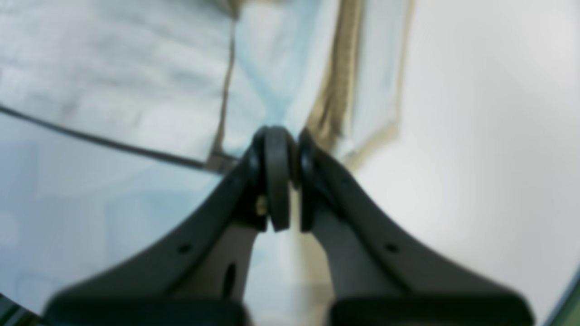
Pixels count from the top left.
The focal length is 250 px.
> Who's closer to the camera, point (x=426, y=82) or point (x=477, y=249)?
point (x=426, y=82)
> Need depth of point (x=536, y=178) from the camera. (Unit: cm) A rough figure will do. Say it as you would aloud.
thirteen centimetres
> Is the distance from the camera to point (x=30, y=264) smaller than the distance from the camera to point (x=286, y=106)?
no
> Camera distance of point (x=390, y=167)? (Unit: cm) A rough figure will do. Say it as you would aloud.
twelve centimetres
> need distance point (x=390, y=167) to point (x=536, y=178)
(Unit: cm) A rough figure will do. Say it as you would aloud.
eight centimetres
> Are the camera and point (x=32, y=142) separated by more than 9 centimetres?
yes
